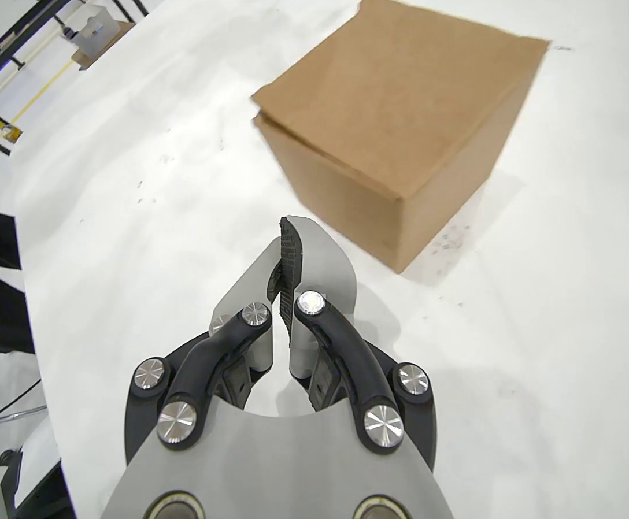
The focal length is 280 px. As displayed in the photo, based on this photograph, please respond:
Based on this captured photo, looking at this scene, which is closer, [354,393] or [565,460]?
[354,393]

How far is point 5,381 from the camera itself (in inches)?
39.49

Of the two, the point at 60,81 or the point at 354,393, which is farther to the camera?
the point at 60,81

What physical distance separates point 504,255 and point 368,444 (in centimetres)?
13.1

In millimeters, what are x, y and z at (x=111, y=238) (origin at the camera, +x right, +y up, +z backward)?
(-186, 17, -230)

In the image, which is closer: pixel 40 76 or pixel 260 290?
pixel 260 290

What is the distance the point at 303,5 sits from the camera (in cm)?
27.5

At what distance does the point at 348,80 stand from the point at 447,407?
0.490 feet

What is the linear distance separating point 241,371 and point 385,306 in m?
0.096

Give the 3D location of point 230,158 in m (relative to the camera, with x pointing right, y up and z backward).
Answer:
(-0.076, 0.085, -0.224)

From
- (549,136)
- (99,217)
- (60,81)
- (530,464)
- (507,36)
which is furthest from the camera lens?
(60,81)

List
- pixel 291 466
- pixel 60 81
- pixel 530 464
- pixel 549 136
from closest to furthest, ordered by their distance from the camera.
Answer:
pixel 291 466, pixel 530 464, pixel 549 136, pixel 60 81

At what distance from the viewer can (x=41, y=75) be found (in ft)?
6.025

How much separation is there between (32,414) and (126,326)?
1.240m

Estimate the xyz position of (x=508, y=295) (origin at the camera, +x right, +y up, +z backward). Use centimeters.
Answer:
(9.4, -1.8, -14.2)

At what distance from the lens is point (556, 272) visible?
0.140 m

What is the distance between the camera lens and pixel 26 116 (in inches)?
64.64

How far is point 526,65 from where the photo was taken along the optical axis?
9.1cm

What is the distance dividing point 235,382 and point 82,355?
0.200 metres

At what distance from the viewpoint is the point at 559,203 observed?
5.86 inches

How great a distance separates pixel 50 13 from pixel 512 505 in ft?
4.768

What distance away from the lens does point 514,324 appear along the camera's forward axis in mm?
138

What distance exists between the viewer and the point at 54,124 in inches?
13.66
